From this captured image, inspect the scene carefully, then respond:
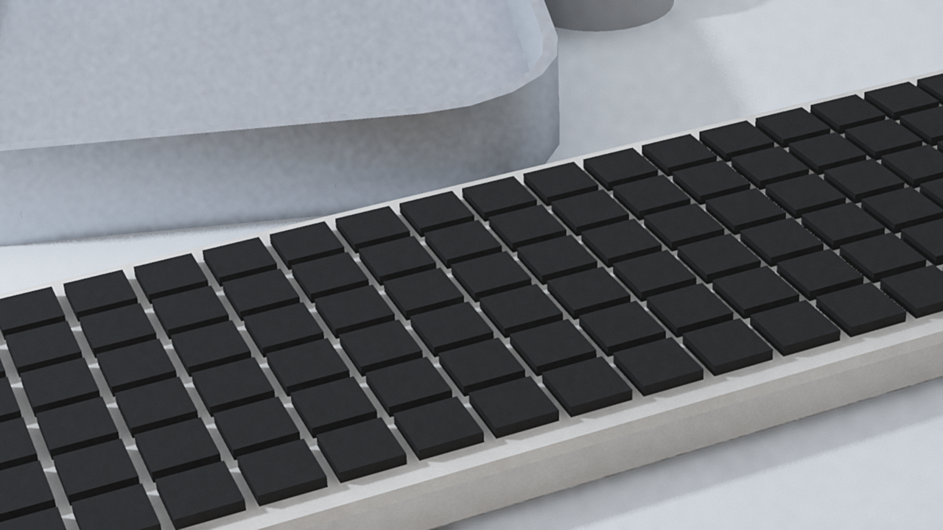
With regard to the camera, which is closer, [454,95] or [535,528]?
[535,528]

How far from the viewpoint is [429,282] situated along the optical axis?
490 mm

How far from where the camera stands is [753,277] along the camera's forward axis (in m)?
0.485

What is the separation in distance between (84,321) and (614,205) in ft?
0.482

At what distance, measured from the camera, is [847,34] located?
654mm

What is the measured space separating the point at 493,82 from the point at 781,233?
153 mm

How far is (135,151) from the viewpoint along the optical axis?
1.777 ft

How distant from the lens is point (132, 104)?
0.624m

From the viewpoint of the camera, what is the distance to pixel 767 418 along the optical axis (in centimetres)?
45.2

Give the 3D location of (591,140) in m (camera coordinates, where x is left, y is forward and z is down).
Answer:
(-0.038, 0.593, -0.039)

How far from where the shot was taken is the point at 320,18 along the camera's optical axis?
67.9 centimetres

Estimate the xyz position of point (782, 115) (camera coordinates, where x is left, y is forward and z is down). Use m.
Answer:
(-0.093, 0.565, -0.045)

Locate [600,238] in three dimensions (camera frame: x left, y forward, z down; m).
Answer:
(-0.035, 0.506, -0.007)

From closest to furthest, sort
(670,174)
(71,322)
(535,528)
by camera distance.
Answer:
1. (535,528)
2. (71,322)
3. (670,174)

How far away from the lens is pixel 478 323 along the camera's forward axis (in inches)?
18.58

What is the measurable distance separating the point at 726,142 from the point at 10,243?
0.211m

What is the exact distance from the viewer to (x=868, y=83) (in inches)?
24.41

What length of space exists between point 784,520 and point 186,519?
0.134m

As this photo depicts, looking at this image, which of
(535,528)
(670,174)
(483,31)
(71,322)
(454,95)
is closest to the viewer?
(535,528)

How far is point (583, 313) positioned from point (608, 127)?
136mm

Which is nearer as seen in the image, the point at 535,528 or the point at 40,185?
the point at 535,528

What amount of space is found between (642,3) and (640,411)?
25.7cm
